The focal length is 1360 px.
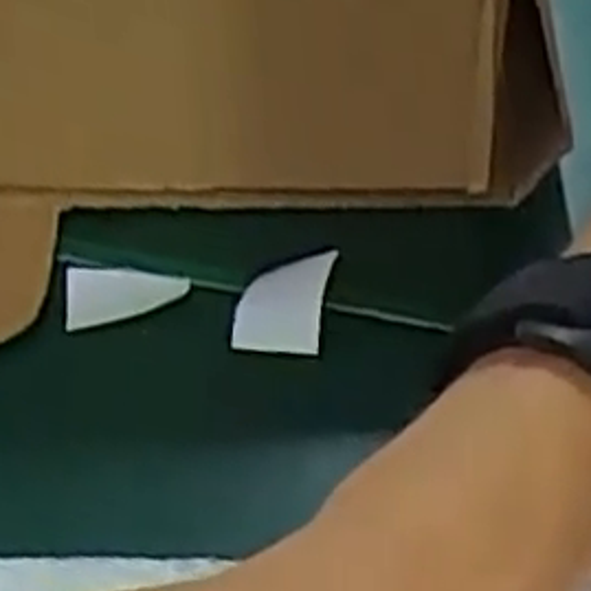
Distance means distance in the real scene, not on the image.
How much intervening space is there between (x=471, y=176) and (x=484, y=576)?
162 millimetres

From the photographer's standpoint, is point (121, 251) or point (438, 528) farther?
point (121, 251)

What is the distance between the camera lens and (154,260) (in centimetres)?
35.2

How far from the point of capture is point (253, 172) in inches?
14.08

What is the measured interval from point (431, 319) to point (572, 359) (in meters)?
0.095

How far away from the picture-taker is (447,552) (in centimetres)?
21.4

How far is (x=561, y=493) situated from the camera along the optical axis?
0.228 m

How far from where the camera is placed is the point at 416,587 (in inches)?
8.09

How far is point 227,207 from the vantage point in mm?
364

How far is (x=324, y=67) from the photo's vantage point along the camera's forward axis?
33.6 cm

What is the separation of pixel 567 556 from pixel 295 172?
6.39 inches

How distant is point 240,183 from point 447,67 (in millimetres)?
63

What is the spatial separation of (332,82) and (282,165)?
0.094ft

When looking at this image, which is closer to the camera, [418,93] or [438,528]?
[438,528]

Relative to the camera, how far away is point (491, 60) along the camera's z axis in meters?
0.331

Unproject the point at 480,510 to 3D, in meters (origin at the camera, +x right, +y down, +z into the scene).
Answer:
(0.031, 0.036, 0.223)

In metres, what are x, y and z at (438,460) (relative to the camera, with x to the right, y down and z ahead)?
(0.025, 0.028, 0.232)

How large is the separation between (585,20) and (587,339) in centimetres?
20.6

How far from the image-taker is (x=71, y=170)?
360 millimetres

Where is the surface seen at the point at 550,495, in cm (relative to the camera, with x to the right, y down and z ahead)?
(4.3, 3.4, 22.7)
